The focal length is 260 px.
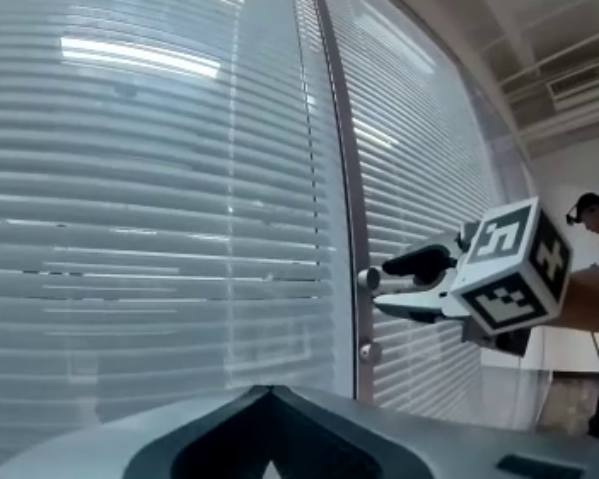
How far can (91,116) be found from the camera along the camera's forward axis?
0.626ft

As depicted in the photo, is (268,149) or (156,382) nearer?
(156,382)

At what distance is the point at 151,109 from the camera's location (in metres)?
0.228

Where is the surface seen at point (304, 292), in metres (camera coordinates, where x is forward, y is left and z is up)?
(0.290, -0.006, -0.060)

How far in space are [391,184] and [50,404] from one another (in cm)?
51.5

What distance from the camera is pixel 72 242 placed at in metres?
0.166

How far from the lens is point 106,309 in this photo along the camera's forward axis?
0.173 m

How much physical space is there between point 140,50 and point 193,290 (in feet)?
0.920

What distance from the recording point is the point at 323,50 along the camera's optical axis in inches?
15.96

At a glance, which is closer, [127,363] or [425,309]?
[127,363]

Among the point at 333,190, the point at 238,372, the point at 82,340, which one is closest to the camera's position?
the point at 82,340

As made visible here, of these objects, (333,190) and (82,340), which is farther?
(333,190)

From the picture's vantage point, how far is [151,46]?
0.237 m

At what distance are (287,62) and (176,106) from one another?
0.200 metres

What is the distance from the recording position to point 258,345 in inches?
9.63

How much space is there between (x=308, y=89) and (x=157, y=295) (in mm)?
346

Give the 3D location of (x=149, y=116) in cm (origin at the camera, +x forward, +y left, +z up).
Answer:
(22.6, 14.8, 12.9)

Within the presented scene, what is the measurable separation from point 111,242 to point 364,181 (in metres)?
0.338

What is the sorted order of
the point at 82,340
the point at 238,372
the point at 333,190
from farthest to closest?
the point at 333,190 → the point at 238,372 → the point at 82,340

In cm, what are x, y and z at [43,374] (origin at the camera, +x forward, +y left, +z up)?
(12.8, 20.2, -10.4)

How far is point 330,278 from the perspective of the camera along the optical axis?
0.314 m

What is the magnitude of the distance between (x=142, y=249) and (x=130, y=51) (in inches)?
9.08

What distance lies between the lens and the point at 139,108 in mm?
221
